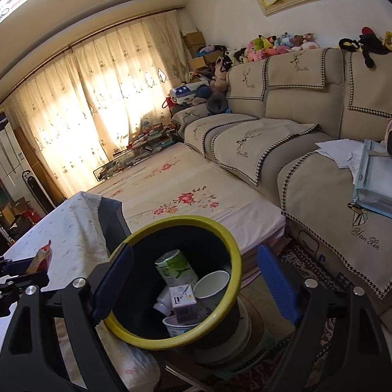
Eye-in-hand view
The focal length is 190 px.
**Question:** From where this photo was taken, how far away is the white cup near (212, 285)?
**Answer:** 31.3cm

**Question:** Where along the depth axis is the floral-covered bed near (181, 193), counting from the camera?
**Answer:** 135.3cm

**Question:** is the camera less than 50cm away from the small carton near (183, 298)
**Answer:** yes

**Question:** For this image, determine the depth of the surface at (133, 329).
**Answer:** 23.2cm

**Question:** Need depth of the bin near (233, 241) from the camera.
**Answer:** 24.9cm

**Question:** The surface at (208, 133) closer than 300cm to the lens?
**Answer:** yes

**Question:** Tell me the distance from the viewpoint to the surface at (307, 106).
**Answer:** 94.5cm

